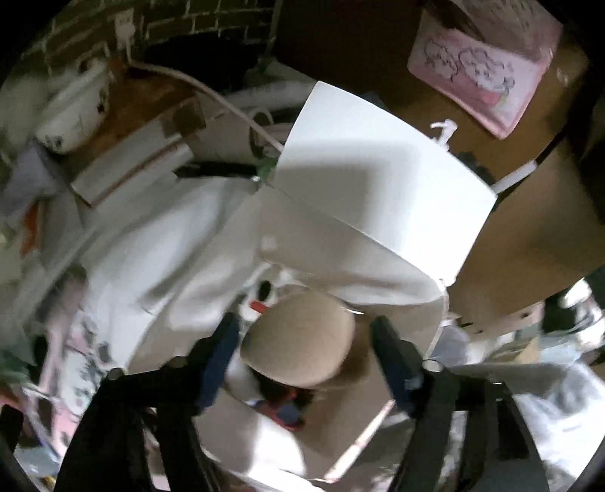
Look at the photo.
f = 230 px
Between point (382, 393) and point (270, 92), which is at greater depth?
It's point (270, 92).
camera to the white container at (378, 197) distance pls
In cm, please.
About 12.4cm.
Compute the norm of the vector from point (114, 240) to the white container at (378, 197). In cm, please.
My estimate is 21.9cm.
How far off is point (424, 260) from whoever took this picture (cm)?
That's 13.7cm.
